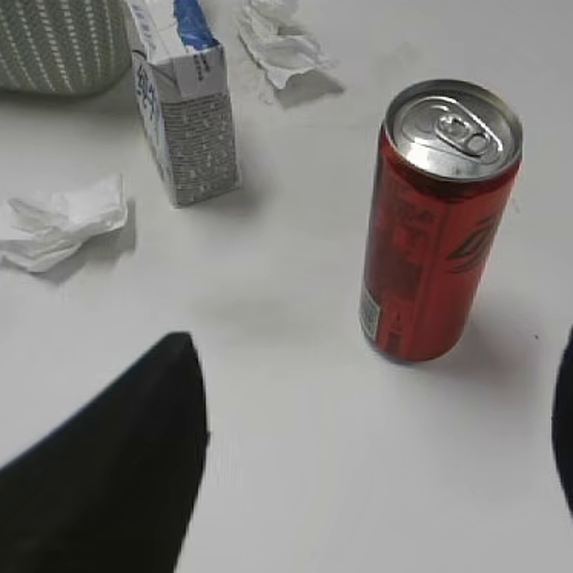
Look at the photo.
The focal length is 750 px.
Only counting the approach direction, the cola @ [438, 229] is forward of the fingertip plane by 6.3 in.
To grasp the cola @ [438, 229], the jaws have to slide right.
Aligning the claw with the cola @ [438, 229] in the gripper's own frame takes 0.9 in to the right and 1.7 in down.
